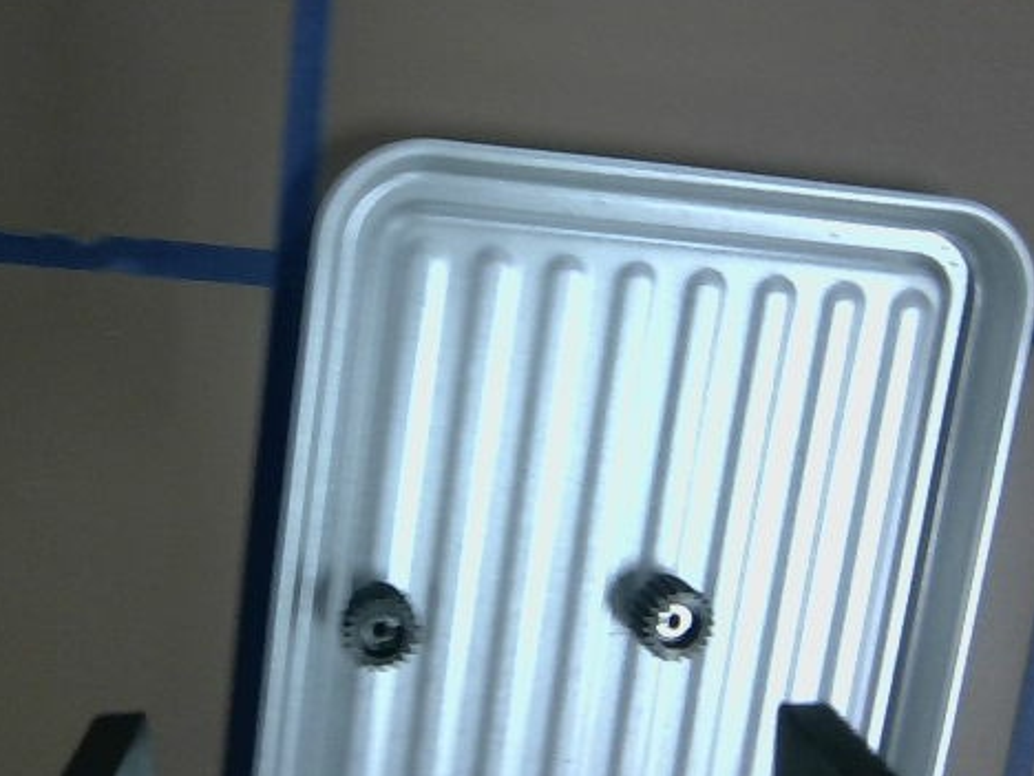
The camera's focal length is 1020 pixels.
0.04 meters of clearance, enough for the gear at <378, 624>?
yes
